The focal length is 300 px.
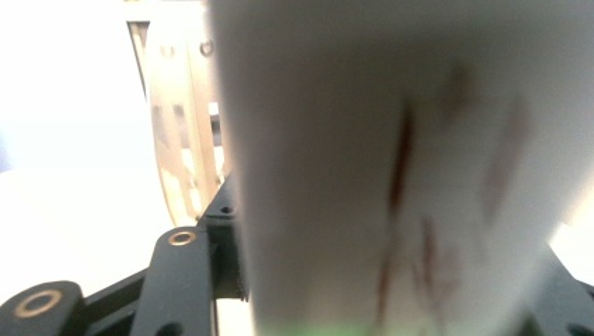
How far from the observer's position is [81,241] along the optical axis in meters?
0.264

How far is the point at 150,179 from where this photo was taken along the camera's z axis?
0.353 meters

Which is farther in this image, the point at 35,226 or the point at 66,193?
the point at 66,193

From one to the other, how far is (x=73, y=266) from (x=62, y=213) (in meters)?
0.085

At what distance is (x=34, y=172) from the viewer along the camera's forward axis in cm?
36.0

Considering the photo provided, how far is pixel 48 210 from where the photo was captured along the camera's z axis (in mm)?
300

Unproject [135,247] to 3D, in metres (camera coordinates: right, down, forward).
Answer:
(-0.139, 0.069, 0.261)

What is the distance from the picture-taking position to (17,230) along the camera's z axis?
0.273 meters

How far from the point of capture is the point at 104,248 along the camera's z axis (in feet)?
0.844

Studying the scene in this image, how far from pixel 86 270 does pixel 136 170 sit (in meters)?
0.159

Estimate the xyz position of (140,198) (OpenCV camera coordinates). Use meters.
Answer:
(-0.165, 0.033, 0.322)

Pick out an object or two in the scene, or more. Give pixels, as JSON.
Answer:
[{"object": "white book", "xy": [391, 161]}]

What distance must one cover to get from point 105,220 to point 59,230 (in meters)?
0.037

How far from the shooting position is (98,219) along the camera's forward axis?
291 millimetres

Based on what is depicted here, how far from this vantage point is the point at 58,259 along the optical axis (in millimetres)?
244

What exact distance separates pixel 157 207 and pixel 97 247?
0.211 ft
